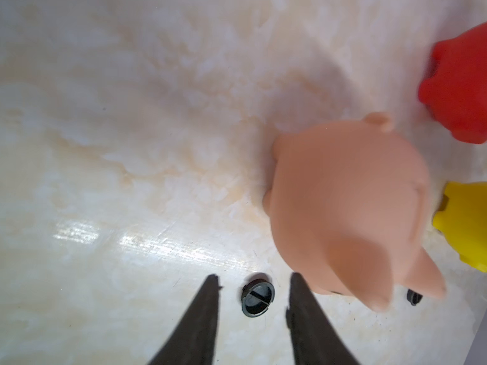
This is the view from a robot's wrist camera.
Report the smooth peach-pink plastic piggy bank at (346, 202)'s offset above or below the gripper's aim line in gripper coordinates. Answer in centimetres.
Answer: 2.2 cm up
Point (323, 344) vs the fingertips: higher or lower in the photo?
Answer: lower
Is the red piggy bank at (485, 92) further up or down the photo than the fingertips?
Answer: up
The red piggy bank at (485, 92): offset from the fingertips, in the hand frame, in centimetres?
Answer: 22.3 cm right, 5.7 cm up, 14.7 cm forward
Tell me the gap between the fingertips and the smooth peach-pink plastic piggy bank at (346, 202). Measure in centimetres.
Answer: 6.3 cm
